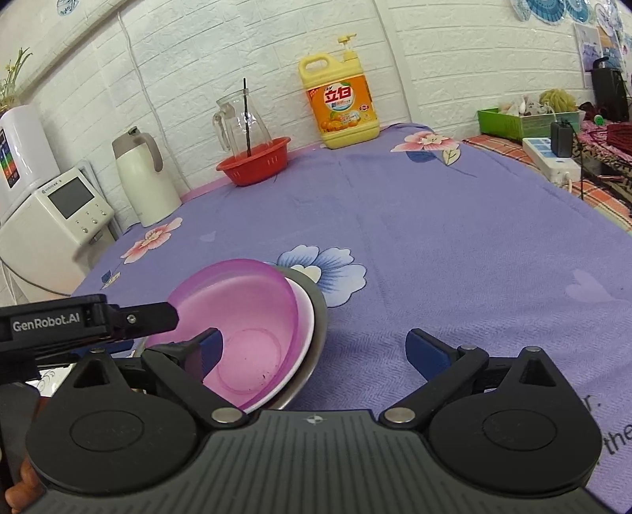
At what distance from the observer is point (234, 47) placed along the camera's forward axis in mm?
599

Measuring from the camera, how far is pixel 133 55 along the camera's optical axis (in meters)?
0.559

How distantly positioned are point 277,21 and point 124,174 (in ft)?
1.828

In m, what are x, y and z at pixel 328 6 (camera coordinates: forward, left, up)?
(0.555, -0.031, 0.648)

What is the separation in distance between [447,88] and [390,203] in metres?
0.612

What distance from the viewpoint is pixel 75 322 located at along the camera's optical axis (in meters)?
0.088

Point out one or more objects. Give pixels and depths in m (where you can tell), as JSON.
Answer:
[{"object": "purple bowl", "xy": [245, 312], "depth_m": 0.152}, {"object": "white bowl", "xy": [306, 316]}]

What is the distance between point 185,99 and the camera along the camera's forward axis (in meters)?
0.657

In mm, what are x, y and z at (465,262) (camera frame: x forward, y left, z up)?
(212, -118, -4)

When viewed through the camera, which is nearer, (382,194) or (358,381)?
(358,381)

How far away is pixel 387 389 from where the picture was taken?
15.1 centimetres

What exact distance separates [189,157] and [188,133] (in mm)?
69

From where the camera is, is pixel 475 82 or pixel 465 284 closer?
pixel 465 284

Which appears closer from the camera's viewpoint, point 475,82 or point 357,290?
point 357,290

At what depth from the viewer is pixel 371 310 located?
0.682 ft

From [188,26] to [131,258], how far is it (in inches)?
24.31

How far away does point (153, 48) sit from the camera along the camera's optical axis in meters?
0.561

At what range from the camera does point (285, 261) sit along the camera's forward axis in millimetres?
304
